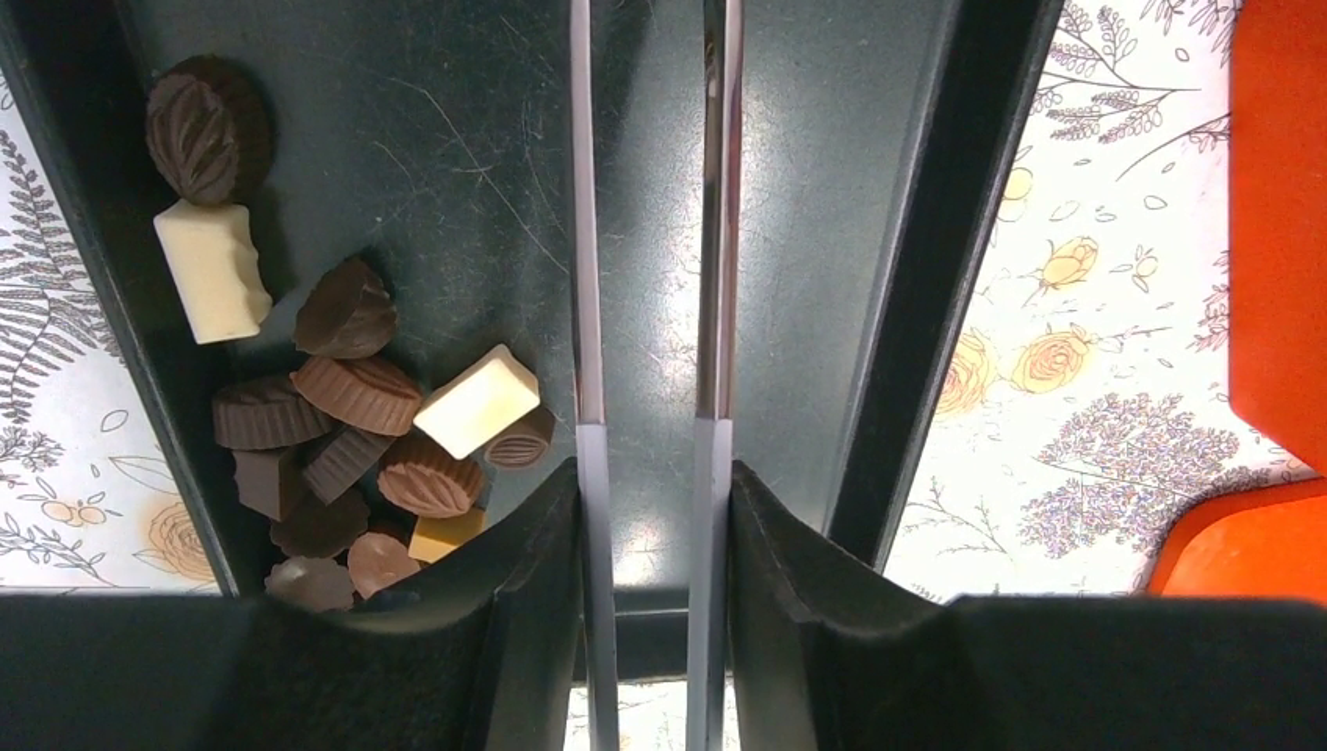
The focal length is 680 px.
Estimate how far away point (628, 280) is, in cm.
21.2
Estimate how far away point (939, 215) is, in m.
0.20
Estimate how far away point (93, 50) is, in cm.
15.7
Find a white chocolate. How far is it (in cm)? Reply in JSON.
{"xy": [205, 238], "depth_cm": 17.2}
